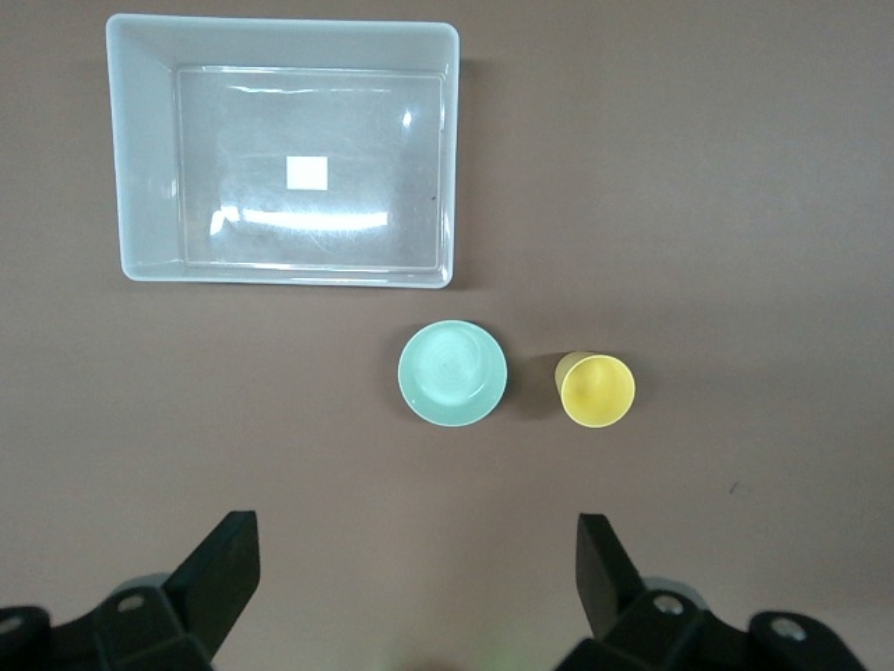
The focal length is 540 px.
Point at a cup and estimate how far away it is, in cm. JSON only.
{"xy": [597, 389], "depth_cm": 61.6}
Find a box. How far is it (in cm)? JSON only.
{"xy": [141, 154], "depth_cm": 53.4}
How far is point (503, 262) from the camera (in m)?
0.621
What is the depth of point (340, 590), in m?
0.683
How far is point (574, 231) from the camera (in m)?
0.616
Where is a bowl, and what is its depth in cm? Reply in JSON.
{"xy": [453, 372], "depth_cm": 64.3}
